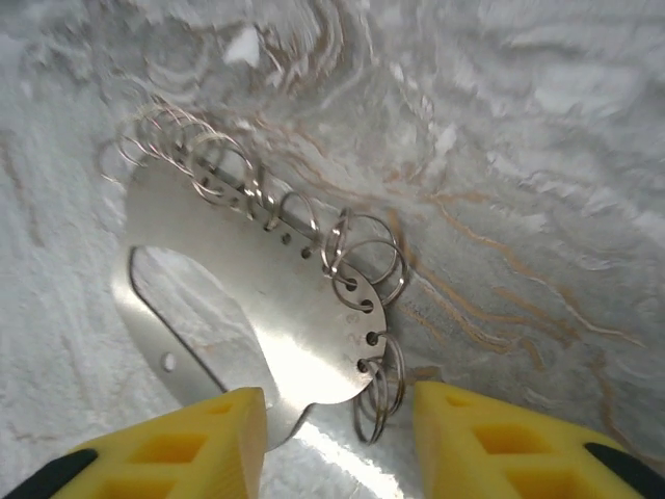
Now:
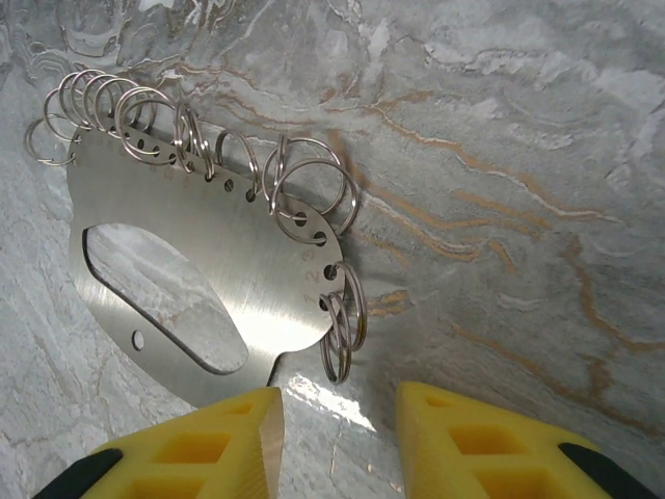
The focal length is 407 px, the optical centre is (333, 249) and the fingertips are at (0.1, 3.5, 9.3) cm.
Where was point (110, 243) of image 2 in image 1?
[156, 265]
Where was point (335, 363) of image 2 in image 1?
[364, 423]
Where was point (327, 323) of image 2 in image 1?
[362, 384]
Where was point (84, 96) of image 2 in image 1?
[160, 128]
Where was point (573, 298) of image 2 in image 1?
[593, 406]
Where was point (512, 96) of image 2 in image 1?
[560, 216]
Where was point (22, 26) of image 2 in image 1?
[106, 49]
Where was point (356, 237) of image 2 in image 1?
[399, 310]
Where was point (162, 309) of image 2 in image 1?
[197, 337]
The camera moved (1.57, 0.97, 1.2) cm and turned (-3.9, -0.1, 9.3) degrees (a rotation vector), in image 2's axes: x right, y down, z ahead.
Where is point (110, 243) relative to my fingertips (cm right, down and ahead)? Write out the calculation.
Same point in image 1: (156, 265)
Lens distortion: small
Without the rotation = (156, 265) rotated by (3.9, 0.1, -9.3) degrees = (160, 266)
Parallax in x = 160 - 110 = 50 px
Pixels from centre = 160 - 333 = -173 px
Depth = (focal length * move right - pixels from centre * move ahead) / parallax = (407 * 1.57 - (-173) * 1.2) / 50 = (638.99 - (-207.6)) / 50 = 846.59 / 50 = 16.9 cm
Right of the camera = (x - centre x) * depth / focal length = (110 - 333) * 16.9 / 407 = -9.3 cm
Down from the camera = (y - centre y) * depth / focal length = (243 - 249) * 16.9 / 407 = -0.2 cm
From the fingertips = (right, down, depth) - fingertips = (-9.3, -0.2, 16.9) - (0.1, 3.5, 9.3) = (-9.4, -3.7, 7.6) cm
Would the fingertips close on that exact spot? no
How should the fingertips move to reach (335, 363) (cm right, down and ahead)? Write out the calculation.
Same point in image 1: (364, 423)
Lens distortion: small
Without the rotation = (364, 423) rotated by (3.9, 0.1, -9.3) degrees = (389, 384)
Parallax in x = 389 - 335 = 54 px
Pixels from centre = 389 - 333 = 56 px
Depth = (focal length * move right - pixels from centre * move ahead) / parallax = (407 * 1.57 - 56 * 1.2) / 54 = (638.99 - 67.2) / 54 = 571.79 / 54 = 10.6 cm
Right of the camera = (x - centre x) * depth / focal length = (335 - 333) * 10.6 / 407 = 0.1 cm
Down from the camera = (y - centre y) * depth / focal length = (363 - 249) * 10.6 / 407 = 3.0 cm
From the fingertips = (right, down, depth) - fingertips = (0.1, 3.0, 10.6) - (0.1, 3.5, 9.3) = (0.0, -0.5, 1.3) cm
Would the fingertips close on that exact spot? maybe
